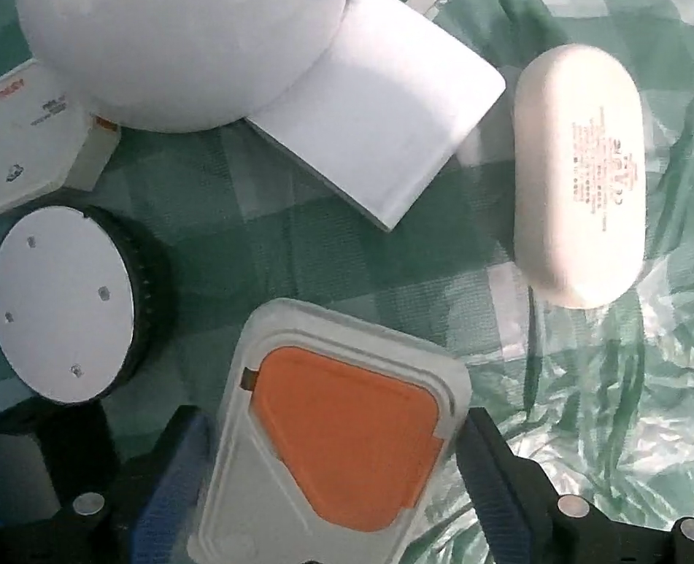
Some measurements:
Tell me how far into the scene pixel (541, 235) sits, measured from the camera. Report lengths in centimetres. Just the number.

11.0

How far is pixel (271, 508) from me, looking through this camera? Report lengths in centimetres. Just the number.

11.4

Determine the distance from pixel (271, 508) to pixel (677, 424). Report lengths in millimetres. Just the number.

152

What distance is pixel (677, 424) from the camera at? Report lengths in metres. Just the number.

0.133

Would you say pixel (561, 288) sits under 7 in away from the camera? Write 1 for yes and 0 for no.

1

